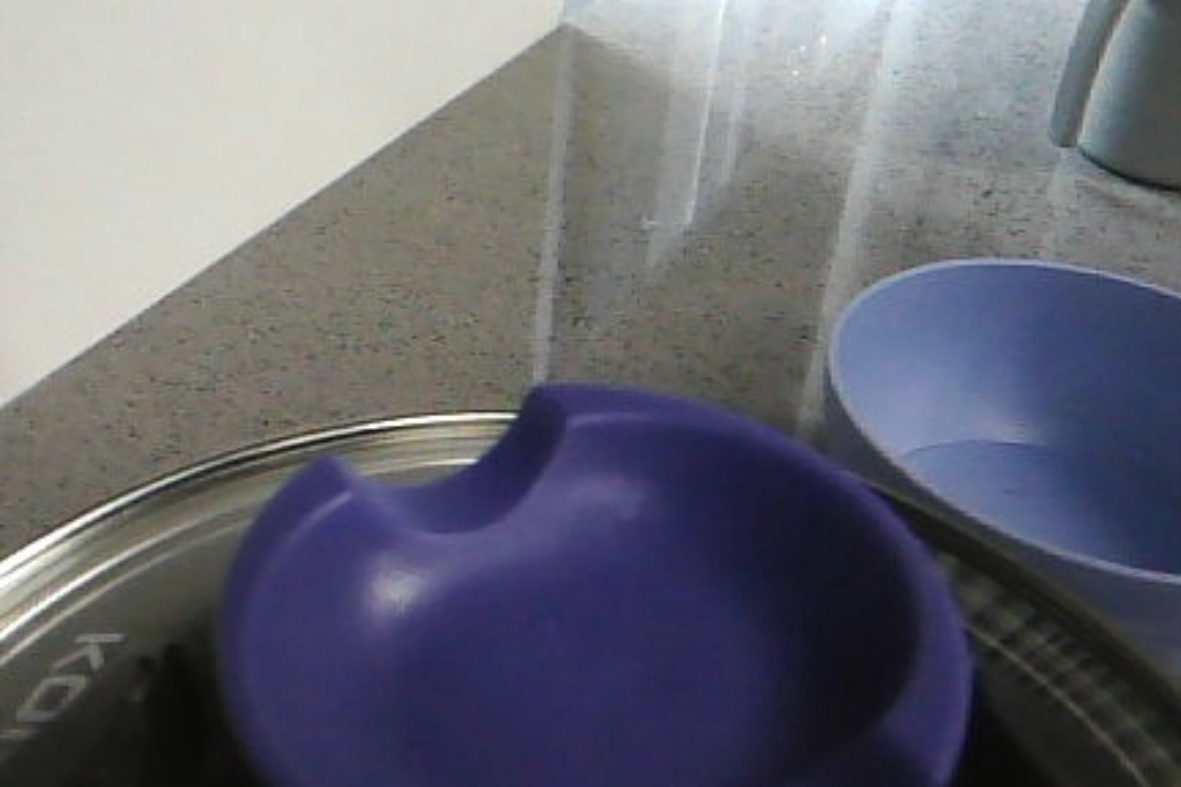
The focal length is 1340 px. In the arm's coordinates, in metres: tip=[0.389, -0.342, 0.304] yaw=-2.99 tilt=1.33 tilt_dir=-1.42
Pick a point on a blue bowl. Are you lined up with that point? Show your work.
Blue bowl: pixel (616, 684)
Going straight down, the gripper lands at: (562, 746)
Gap right in the image ≈ 0.004 m
Gap up in the image ≈ 0.001 m
Image right, in the arm's axes = (cos(yaw), sin(yaw)) = (cos(-2.99), sin(-2.99)) = (-0.989, -0.151)
Image up, in the arm's axes = (-sin(yaw), cos(yaw)) = (0.151, -0.989)
Move = gap right * image right + gap up * image up = 0.004 * (-0.989, -0.151) + 0.001 * (0.151, -0.989) = (-0.004, -0.002) m
Target = tip + move = (0.389, -0.342) + (-0.004, -0.002) = (0.385, -0.344) m
Length of the move = sqrt((-0.004)^2 + (-0.002)^2) = 0.004 m
Lined up (within 0.02 m)? 0.004 < 0.02, so yes
